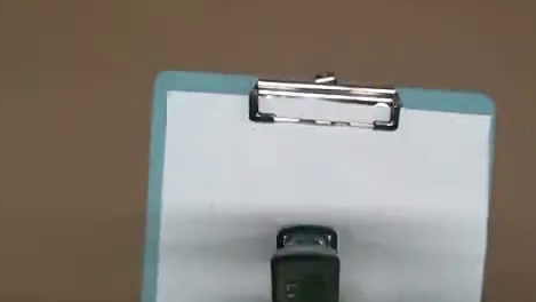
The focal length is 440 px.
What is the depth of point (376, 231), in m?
0.29
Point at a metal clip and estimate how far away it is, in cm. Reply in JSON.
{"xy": [325, 89], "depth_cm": 28.3}
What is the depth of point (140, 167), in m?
0.28
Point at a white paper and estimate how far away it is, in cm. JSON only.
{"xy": [402, 193], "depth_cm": 28.8}
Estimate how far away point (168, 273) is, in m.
0.29
